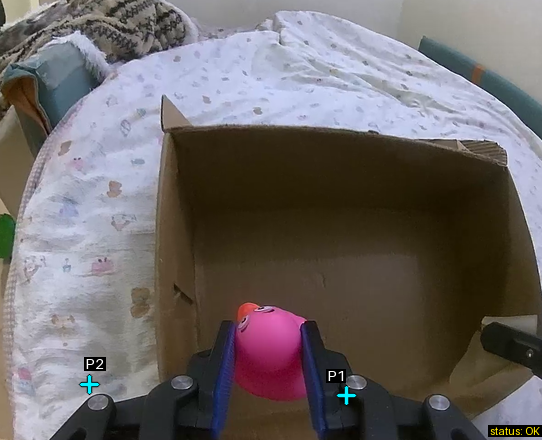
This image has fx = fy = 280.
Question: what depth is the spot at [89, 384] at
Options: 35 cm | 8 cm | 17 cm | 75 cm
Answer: 17 cm

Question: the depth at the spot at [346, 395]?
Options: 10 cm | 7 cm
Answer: 7 cm

